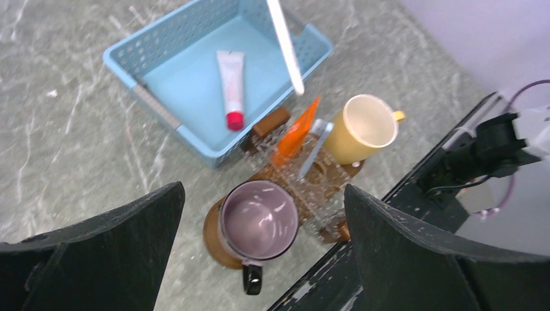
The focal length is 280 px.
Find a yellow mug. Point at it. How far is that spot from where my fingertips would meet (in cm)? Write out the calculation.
Where the fingertips would meet: at (262, 190), depth ≈ 14.9 cm
Yellow mug: at (365, 129), depth ≈ 42.4 cm
Ahead = object depth - fingertip depth = 42.4 - 14.9 = 27.5 cm
Right of the fingertips ≈ 14.4 cm
Down from the fingertips ≈ -5.9 cm
Distance = √(ahead² + right² + down²) = √(27.5² + 14.4² + (-5.9)²) = 31.6 cm
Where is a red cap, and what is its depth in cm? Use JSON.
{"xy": [235, 118], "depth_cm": 43.5}
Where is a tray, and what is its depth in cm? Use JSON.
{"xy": [161, 61], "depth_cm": 46.2}
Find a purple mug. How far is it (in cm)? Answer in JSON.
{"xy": [258, 210], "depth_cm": 38.8}
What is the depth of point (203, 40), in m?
0.51
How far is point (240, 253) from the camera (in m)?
0.29
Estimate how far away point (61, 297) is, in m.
0.07
